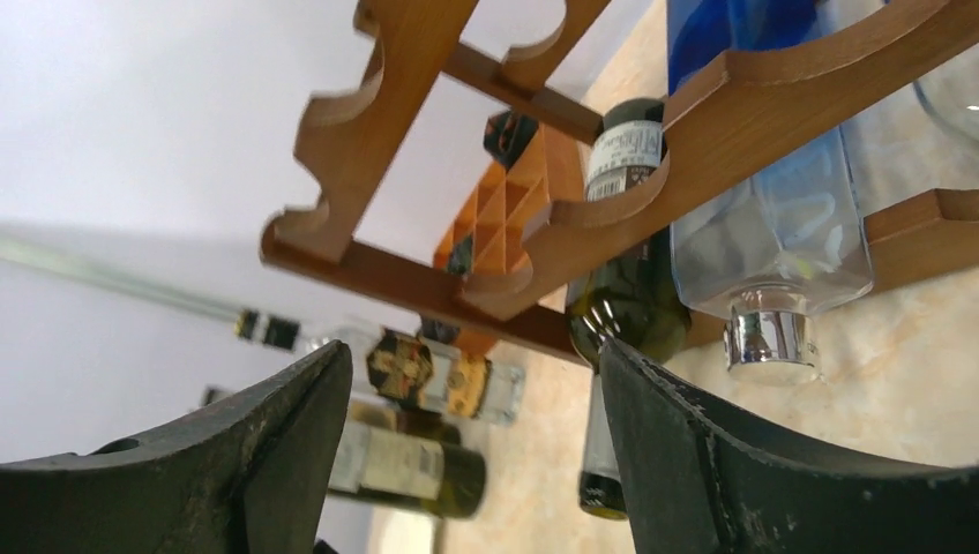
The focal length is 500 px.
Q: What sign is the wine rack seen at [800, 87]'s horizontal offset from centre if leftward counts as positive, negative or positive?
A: negative
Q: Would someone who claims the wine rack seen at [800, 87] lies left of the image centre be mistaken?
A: yes
